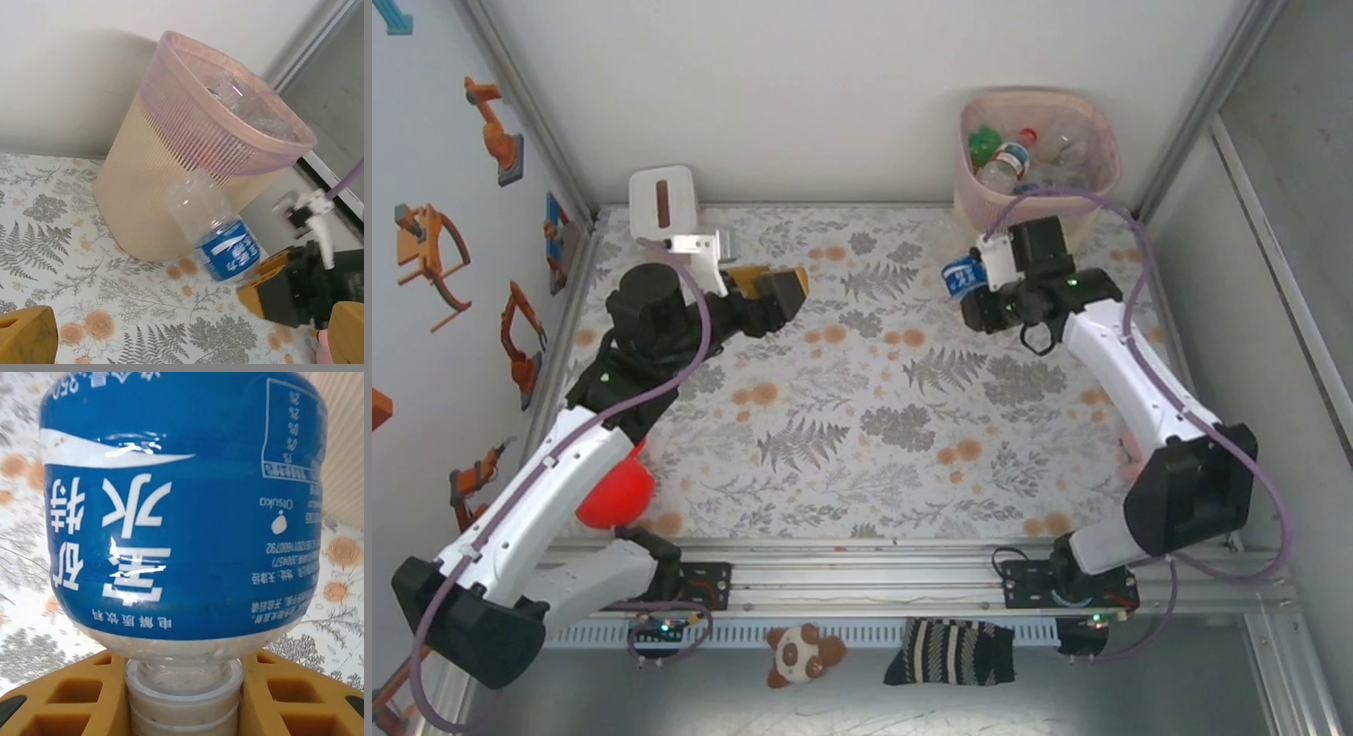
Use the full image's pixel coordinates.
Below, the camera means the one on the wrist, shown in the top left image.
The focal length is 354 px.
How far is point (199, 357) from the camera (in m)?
0.52
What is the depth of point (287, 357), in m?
0.62
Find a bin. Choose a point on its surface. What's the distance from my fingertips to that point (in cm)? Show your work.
Where the fingertips would meet: pixel (192, 322), depth ≈ 9.3 cm
Bin: pixel (137, 185), depth ≈ 52.4 cm
Ahead = object depth - fingertip depth = 52.4 - 9.3 = 43.1 cm
Right of the fingertips ≈ -7.3 cm
Down from the fingertips ≈ -4.1 cm
Total distance = sqrt(ahead^2 + right^2 + down^2) = sqrt(43.1^2 + (-7.3)^2 + (-4.1)^2) = 43.9 cm
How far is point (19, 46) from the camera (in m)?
0.52
